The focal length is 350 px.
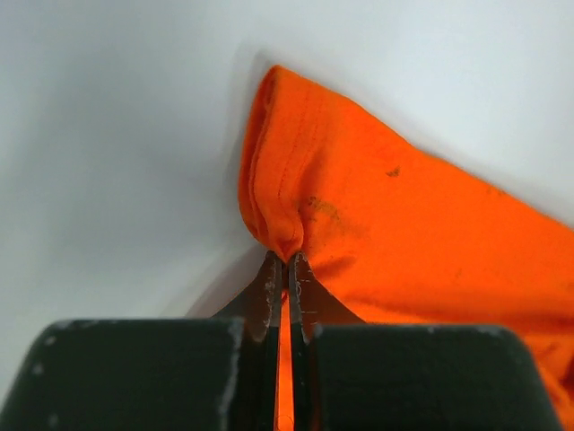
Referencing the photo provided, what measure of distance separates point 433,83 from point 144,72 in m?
0.131

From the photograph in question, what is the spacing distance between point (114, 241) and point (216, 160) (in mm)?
49

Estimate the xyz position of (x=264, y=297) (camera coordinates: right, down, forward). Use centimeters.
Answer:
(-0.6, 2.2, 9.4)

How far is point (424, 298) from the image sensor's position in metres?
0.191

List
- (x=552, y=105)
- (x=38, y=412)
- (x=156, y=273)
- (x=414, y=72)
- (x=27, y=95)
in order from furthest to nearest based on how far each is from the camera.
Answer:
(x=552, y=105) > (x=414, y=72) > (x=156, y=273) > (x=27, y=95) > (x=38, y=412)

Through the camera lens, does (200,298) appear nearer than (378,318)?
Yes

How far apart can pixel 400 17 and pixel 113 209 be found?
5.69 inches

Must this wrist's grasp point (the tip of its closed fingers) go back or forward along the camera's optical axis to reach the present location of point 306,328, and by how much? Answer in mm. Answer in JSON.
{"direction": "back", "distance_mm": 77}

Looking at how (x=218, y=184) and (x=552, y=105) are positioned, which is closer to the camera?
(x=218, y=184)

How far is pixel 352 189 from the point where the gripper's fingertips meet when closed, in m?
0.044

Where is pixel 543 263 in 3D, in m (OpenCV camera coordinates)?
(0.155, 0.031, 0.211)

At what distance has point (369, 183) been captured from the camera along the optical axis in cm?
16.5

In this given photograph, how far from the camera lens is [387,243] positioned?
176 millimetres

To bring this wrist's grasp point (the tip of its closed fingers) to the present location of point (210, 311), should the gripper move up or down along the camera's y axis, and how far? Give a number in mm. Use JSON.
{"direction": "down", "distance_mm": 26}

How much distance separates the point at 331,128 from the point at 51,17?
0.102 metres

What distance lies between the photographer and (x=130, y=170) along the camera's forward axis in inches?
5.08

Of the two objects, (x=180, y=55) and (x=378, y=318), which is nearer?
(x=180, y=55)

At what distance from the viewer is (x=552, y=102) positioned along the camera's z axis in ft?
0.685

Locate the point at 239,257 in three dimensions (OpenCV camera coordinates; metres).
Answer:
(-0.021, 0.019, 0.155)

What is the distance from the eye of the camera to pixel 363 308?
17.9 cm

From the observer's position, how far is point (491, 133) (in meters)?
0.197

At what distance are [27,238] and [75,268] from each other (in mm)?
18

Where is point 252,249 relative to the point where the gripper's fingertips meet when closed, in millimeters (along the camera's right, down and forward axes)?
(-13, -2, 8)

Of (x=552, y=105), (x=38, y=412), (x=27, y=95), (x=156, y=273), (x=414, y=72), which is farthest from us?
(x=552, y=105)

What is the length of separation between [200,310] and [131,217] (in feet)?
0.166

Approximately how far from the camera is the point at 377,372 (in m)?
0.032

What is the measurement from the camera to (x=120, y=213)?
0.432 ft
